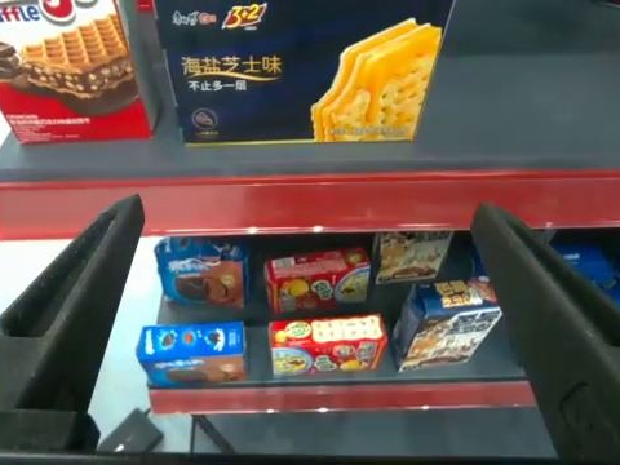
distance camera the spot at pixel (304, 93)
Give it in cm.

about 26.8 cm

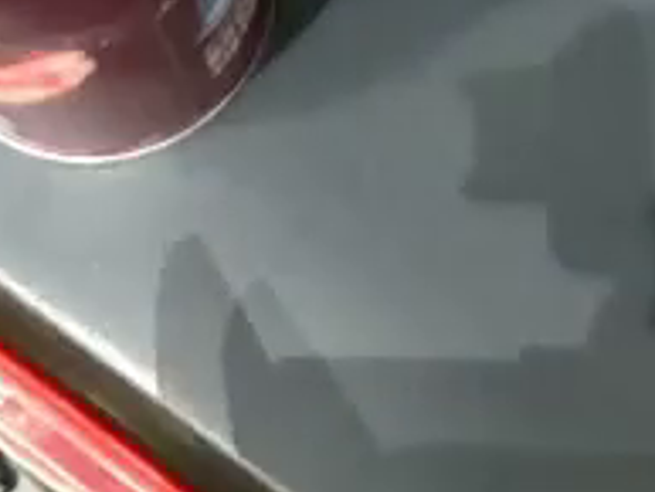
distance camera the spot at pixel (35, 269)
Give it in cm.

about 22.2 cm

